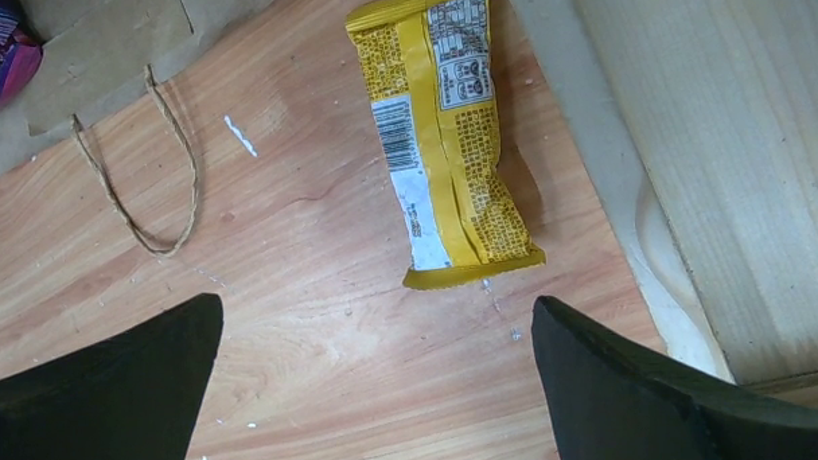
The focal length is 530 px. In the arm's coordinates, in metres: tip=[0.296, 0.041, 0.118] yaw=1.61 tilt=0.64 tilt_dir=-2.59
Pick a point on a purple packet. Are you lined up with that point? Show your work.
Purple packet: pixel (4, 54)
Spot straight below the gripper: (447, 229)
Gap right in the image ≈ -0.250 m
Gap up in the image ≈ 0.072 m
Image right, in the arm's axes = (cos(yaw), sin(yaw)) = (cos(1.61), sin(1.61)) = (-0.039, 0.999)
Image up, in the arm's axes = (-sin(yaw), cos(yaw)) = (-0.999, -0.039)
Move = gap right * image right + gap up * image up = -0.250 * (-0.039, 0.999) + 0.072 * (-0.999, -0.039) = (-0.062, -0.253) m
Goal = tip + move = (0.296, 0.041) + (-0.062, -0.253) = (0.234, -0.212) m
Length of the move = sqrt((-0.062)^2 + (-0.253)^2) = 0.260 m
Lined up (within 0.02 m)? 0.260 >= 0.02, so no
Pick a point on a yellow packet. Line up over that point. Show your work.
Yellow packet: pixel (423, 38)
Spot straight below the gripper: (447, 229)
Gap right in the image ≈ -0.014 m
Gap up in the image ≈ 0.077 m
Image right, in the arm's axes = (cos(yaw), sin(yaw)) = (cos(1.61), sin(1.61)) = (-0.039, 0.999)
Image up, in the arm's axes = (-sin(yaw), cos(yaw)) = (-0.999, -0.039)
Move = gap right * image right + gap up * image up = -0.014 * (-0.039, 0.999) + 0.077 * (-0.999, -0.039) = (-0.076, -0.017) m
Goal = tip + move = (0.296, 0.041) + (-0.076, -0.017) = (0.220, 0.024) m
Length of the move = sqrt((-0.076)^2 + (-0.017)^2) = 0.078 m
Already lined up (within 0.02 m)? 0.078 >= 0.02, so no
